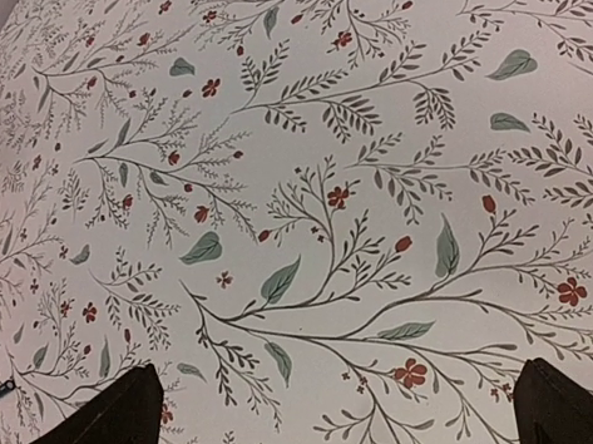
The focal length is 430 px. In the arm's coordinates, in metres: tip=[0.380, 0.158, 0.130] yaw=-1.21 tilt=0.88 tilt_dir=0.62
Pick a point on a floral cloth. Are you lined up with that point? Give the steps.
Floral cloth: pixel (339, 157)
Where the gripper would land if it went straight down: (409, 369)
Offset right in the image ~ -0.033 m
Offset up in the image ~ 0.122 m
Image right, in the arm's axes = (cos(yaw), sin(yaw)) = (cos(-1.21), sin(-1.21)) = (0.353, -0.936)
Image up, in the arm's axes = (-sin(yaw), cos(yaw)) = (0.936, 0.353)
Move = offset right * image right + offset up * image up = -0.033 * (0.353, -0.936) + 0.122 * (0.936, 0.353) = (0.103, 0.074) m
Goal = tip + move = (0.380, 0.158) + (0.103, 0.074) = (0.483, 0.232) m
Distance to move = sqrt(0.103**2 + 0.074**2) = 0.127 m
Lined up (within 0.02 m)? 0.127 >= 0.02, so no
